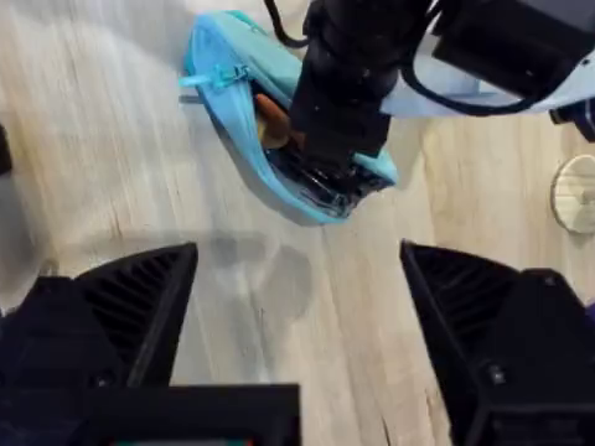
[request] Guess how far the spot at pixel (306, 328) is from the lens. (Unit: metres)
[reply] The depth is 0.496 metres.
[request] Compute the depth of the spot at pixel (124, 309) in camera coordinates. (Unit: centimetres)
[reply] Approximately 14.1 centimetres.
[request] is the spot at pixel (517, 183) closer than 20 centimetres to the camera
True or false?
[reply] False.
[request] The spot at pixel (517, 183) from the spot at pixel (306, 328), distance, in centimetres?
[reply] It comes to 31.4 centimetres.
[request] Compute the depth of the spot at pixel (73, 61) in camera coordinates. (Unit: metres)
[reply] Depth: 0.409 metres.
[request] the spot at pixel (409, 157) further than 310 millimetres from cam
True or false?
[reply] True.
